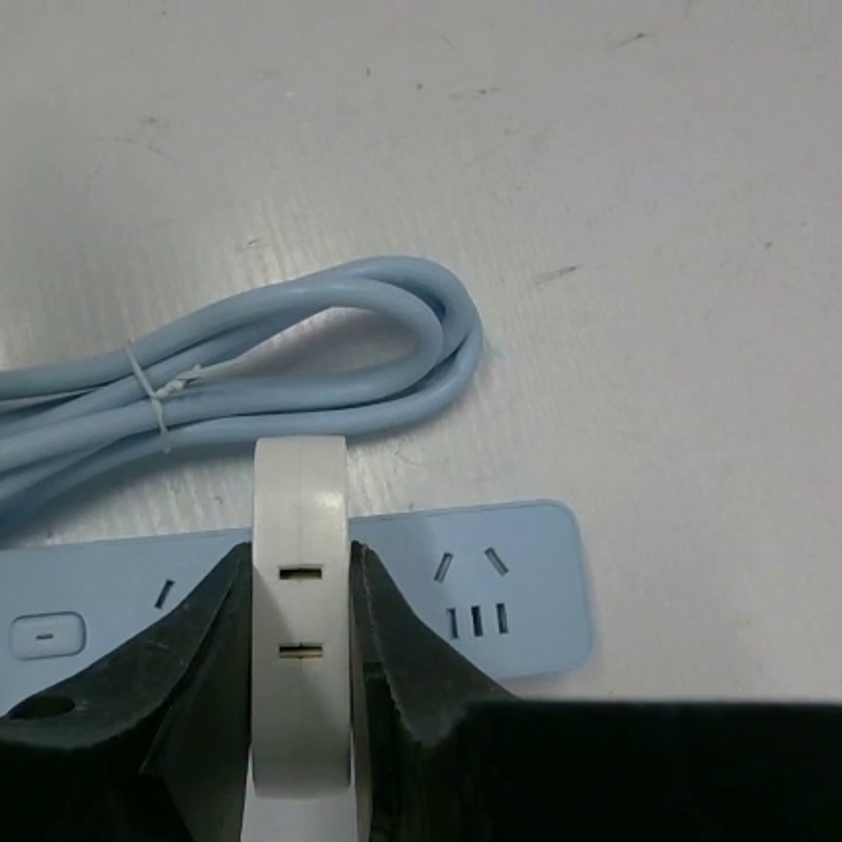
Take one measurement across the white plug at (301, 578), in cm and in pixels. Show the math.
True size ≈ 6.1 cm
Edges: (301, 436), (301, 797)
Size in pixels = 797 − 436 = 361 px
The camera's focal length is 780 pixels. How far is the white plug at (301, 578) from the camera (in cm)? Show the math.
Depth = focal length × true size / size in pixels = 780 × 6.1 / 361 = 13.2 cm
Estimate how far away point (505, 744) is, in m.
0.036
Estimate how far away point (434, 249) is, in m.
0.237
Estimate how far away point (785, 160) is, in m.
0.248
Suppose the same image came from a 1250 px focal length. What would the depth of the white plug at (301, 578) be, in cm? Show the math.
Depth = focal length × true size / size in pixels = 1250 × 6.1 / 361 = 21.1 cm
